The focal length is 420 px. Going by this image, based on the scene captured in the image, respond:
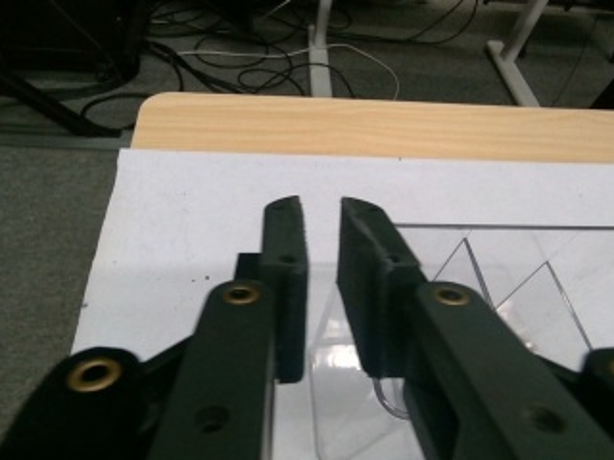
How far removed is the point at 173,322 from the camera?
0.219 m

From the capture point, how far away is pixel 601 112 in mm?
424

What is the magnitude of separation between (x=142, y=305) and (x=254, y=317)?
0.175 m

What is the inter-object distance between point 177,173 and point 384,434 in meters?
0.203

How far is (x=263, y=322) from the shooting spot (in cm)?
6.7

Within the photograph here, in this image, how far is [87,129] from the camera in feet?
3.610

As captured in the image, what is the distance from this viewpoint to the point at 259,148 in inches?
13.26

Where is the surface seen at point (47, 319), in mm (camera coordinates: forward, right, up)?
(842, -541, -186)

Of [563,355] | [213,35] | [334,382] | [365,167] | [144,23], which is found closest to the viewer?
[334,382]

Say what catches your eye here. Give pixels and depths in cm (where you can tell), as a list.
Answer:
- clear plastic organiser tray (557, 278)
- table (413, 123): 37.9 cm

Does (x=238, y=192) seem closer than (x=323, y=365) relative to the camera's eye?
No

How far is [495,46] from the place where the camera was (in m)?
1.670

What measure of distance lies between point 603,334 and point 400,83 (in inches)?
54.96

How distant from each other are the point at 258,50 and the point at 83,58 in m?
0.592

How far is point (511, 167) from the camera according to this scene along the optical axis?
12.86 inches

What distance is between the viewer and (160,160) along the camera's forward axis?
0.939 feet

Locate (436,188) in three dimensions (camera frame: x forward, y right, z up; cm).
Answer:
(30.4, 9.3, 3.0)

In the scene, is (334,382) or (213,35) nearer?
(334,382)
